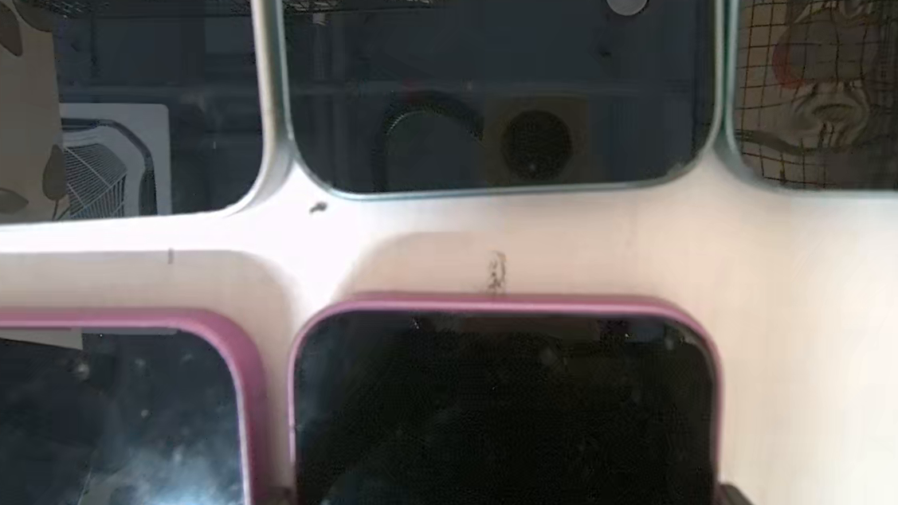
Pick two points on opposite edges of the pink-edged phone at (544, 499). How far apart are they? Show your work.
Real size ≈ 7.0 cm
Edge pixels: (296, 499), (714, 499)
Apparent size = 714 - 296 = 418 px
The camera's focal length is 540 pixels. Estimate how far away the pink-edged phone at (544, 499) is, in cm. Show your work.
Depth = focal length × real size / apparent size = 540 × 7.0 / 418 = 9.0 cm
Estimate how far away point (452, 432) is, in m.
0.09
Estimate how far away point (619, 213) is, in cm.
9.6
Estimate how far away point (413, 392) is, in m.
0.09
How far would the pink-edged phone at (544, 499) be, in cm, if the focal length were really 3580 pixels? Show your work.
Depth = focal length × real size / apparent size = 3580 × 7.0 / 418 = 60.0 cm
